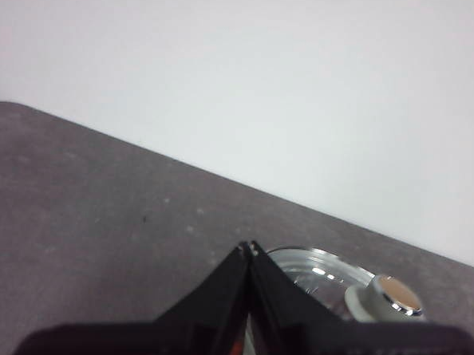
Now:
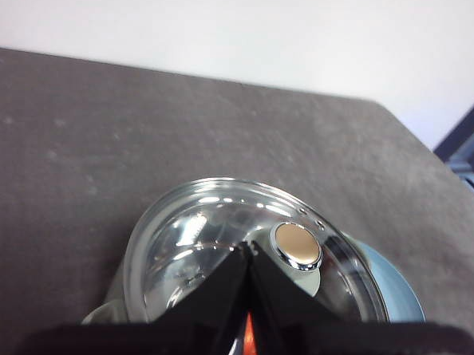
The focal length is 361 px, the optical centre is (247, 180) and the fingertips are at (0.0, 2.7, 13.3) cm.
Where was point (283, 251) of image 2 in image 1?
[388, 296]
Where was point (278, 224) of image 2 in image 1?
[380, 275]
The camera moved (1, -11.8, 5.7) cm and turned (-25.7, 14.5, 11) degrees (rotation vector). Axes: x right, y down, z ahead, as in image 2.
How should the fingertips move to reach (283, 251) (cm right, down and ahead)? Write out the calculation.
In image 1: (388, 296)
Lens distortion: small
With the camera's turn undone = (388, 296) rotated by (25.7, -14.5, -11) degrees = (290, 110)
Disparity in y = 110 − 251 = -141 px
Pixels from centre = 110 − 180 = -70 px
Depth = (focal length × move down − pixels from centre × move ahead) ÷ disparity = (361 × (-11.8) − (-70) × 5.7) ÷ (-141) = (-4259.8 − (-399)) ÷ (-141) = -3860.8 ÷ (-141) = 27.4 cm
Right of the camera = (x − centre x) × depth ÷ focal length = (283 − 247) × 27.4 ÷ 361 = 2.7 cm
Down from the camera = (y − centre y) × depth ÷ focal length = (251 − 180) × 27.4 ÷ 361 = 5.4 cm
From the fingertips = (right, down, depth) − fingertips = (2.7, 5.4, 27.4) − (0.0, 2.7, 13.3) = (2.7, 2.7, 14.1) cm
Would closing now pinch that exact spot? no
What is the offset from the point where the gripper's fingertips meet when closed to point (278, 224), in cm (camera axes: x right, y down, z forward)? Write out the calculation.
In image 1: (380, 275)
Lens distortion: small
With the camera's turn undone = (380, 275) rotated by (25.7, -14.5, -11) degrees = (281, 92)
Disparity in y = 92 − 224 = -132 px
Pixels from centre = 92 − 180 = -88 px
Depth = (focal length × move down − pixels from centre × move ahead) ÷ disparity = (361 × (-11.8) − (-88) × 5.7) ÷ (-132) = (-4259.8 − (-501.6)) ÷ (-132) = -3758.2 ÷ (-132) = 28.5 cm
Right of the camera = (x − centre x) × depth ÷ focal length = (278 − 247) × 28.5 ÷ 361 = 2.4 cm
Down from the camera = (y − centre y) × depth ÷ focal length = (224 − 180) × 28.5 ÷ 361 = 3.5 cm
From the fingertips = (right, down, depth) − fingertips = (2.4, 3.5, 28.5) − (0.0, 2.7, 13.3) = (2.4, 0.8, 15.2) cm
Would closing now pinch that exact spot? no
